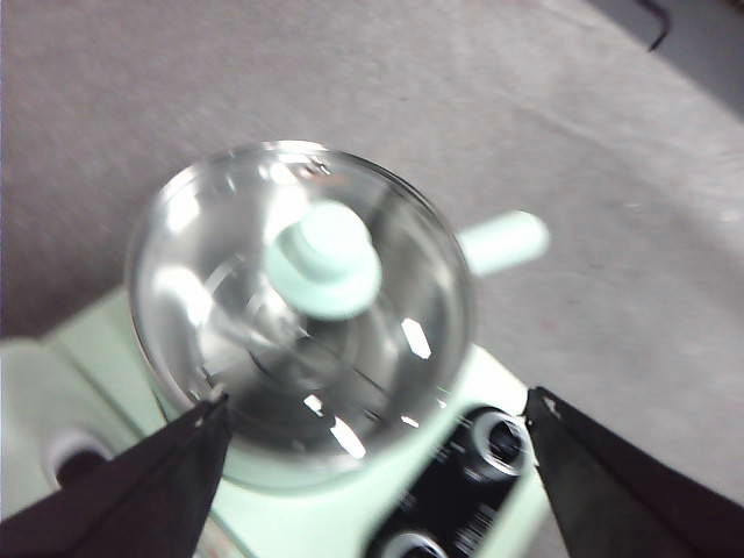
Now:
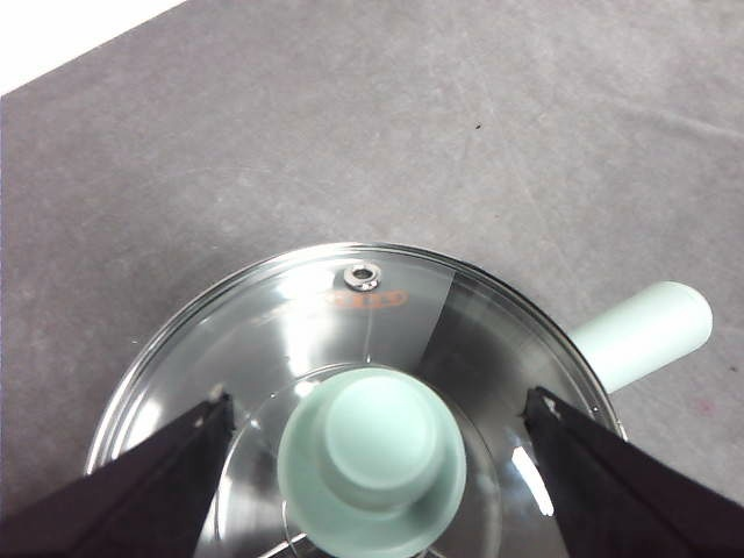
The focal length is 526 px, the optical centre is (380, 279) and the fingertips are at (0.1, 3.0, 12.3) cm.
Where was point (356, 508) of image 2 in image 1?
[315, 281]
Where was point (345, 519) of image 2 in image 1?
[307, 286]
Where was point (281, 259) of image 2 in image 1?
[264, 147]
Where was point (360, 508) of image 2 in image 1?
[318, 277]
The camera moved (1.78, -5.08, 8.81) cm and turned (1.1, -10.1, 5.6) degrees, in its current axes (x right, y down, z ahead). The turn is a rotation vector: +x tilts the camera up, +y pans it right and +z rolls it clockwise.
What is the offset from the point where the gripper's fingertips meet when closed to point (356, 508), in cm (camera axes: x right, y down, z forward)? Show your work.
Same point in image 1: (315, 281)
Lens distortion: small
With the camera's turn undone = (315, 281) rotated by (-1.1, 10.1, -5.6) degrees = (409, 293)
Shift in y = 293 − 508 = -215 px
Pixels from centre = 293 − 279 = 14 px
Depth = (focal length × move down − pixels from centre × move ahead) ÷ shift = (526 × (-5.08) − 14 × 8.81) ÷ (-215) = (-2672.08 − 123.34) ÷ (-215) = -2795.42 ÷ (-215) = 13.0 cm
Right of the camera = (x − centre x) × depth ÷ focal length = (356 − 380) × 13.0 ÷ 526 = -0.6 cm
Down from the camera = (y − centre y) × depth ÷ focal length = (508 − 279) × 13.0 ÷ 526 = 5.7 cm
From the fingertips = (right, down, depth) − fingertips = (-0.6, 5.7, 13.0) − (0.1, 3.0, 12.3) = (-0.7, 2.7, 0.7) cm
Is that point where the fingertips would close? no
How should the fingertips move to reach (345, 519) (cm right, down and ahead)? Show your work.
Same point in image 1: (307, 286)
Lens distortion: small
With the camera's turn undone = (307, 286) rotated by (-1.1, 10.1, -5.6) degrees = (402, 299)
Shift in y = 299 − 519 = -220 px
Pixels from centre = 299 − 279 = 20 px
Depth = (focal length × move down − pixels from centre × move ahead) ÷ shift = (526 × (-5.08) − 20 × 8.81) ÷ (-220) = (-2672.08 − 176.2) ÷ (-220) = -2848.28 ÷ (-220) = 12.9 cm
Right of the camera = (x − centre x) × depth ÷ focal length = (345 − 380) × 12.9 ÷ 526 = -0.9 cm
Down from the camera = (y − centre y) × depth ÷ focal length = (519 − 279) × 12.9 ÷ 526 = 5.9 cm
From the fingertips = (right, down, depth) − fingertips = (-0.9, 5.9, 12.9) − (0.1, 3.0, 12.3) = (-1.0, 2.9, 0.6) cm
Is that point where the fingertips would close? no
